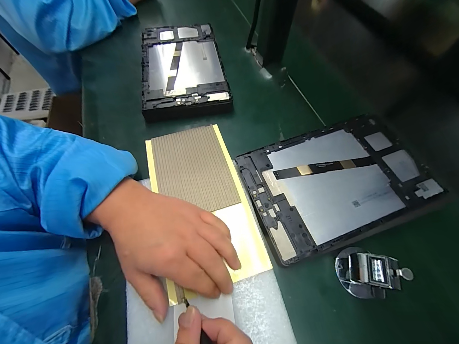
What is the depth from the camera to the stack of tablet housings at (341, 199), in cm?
27.0
